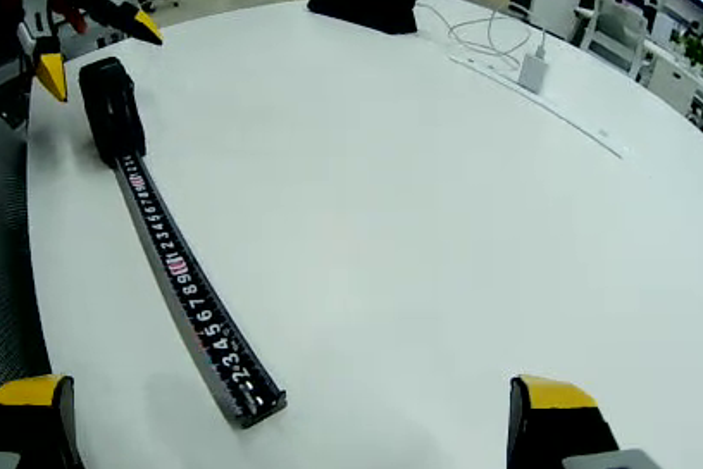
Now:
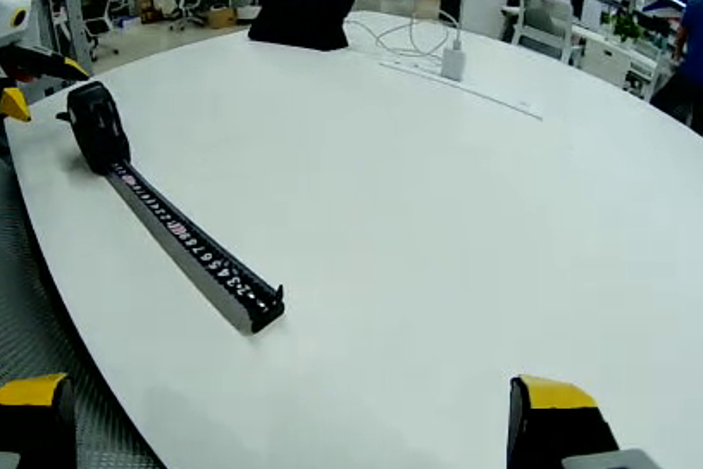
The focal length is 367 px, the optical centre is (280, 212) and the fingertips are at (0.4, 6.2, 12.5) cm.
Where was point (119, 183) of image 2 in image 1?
[125, 183]
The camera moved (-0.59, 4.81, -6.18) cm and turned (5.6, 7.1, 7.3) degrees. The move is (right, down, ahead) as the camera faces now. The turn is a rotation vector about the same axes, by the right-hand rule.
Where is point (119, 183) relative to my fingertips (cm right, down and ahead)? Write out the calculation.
Same point in image 1: (125, 183)
Lens distortion: small
Without the rotation = (125, 183) rotated by (-5.6, -7.1, -7.3) degrees = (68, 242)
Shift in y = 242 − 183 = 59 px
Pixels from centre = 242 − 212 = 30 px
Depth = (focal length × move down − pixels from centre × move ahead) ÷ shift = (367 × 4.81 − 30 × (-6.18)) ÷ 59 = (1765.27 − (-185.4)) ÷ 59 = 1950.67 ÷ 59 = 33.1 cm
Right of the camera ≈ -15.6 cm
Down from the camera ≈ -2.8 cm
From the fingertips = (right, down, depth) − fingertips = (-15.6, -2.8, 33.1) − (0.4, 6.2, 12.5) = (-16.0, -9.0, 20.6) cm
If I closed now, would that point be between the fingertips? no
